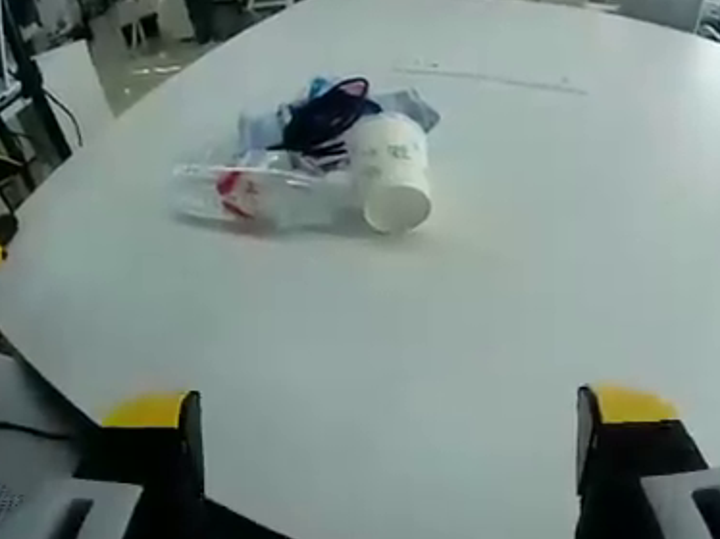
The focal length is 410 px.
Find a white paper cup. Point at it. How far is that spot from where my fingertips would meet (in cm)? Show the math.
Where the fingertips would meet: pixel (419, 388), depth ≈ 12.8 cm
White paper cup: pixel (389, 166), depth ≈ 30.6 cm
Forward = object depth - fingertip depth = 30.6 - 12.8 = 17.8 cm
Right of the fingertips ≈ -0.8 cm
Down from the fingertips ≈ -9.8 cm
Total distance = sqrt(forward^2 + right^2 + down^2) = sqrt(17.8^2 + (-0.8)^2 + (-9.8)^2) = 20.3 cm
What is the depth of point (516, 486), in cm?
17.7
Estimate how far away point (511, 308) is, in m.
0.264
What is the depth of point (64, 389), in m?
0.224
